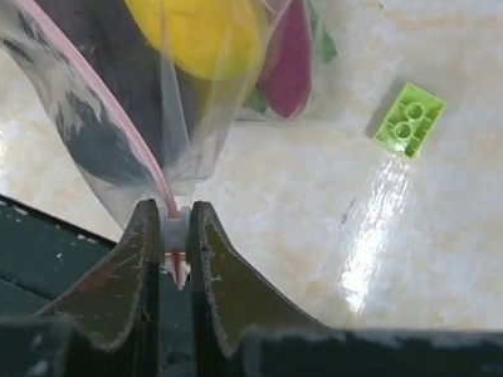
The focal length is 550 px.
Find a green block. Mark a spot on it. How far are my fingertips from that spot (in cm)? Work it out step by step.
Where the fingertips would meet: pixel (180, 209), depth ≈ 14.9 cm
Green block: pixel (415, 111), depth ≈ 39.6 cm
Forward = object depth - fingertip depth = 39.6 - 14.9 = 24.7 cm
Right of the fingertips ≈ 16.5 cm
Down from the fingertips ≈ -3.8 cm
Straight-line distance = √(forward² + right² + down²) = √(24.7² + 16.5² + (-3.8)²) = 29.9 cm
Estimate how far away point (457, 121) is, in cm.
40.5
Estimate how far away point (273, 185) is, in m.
0.43
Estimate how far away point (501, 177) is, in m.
0.40
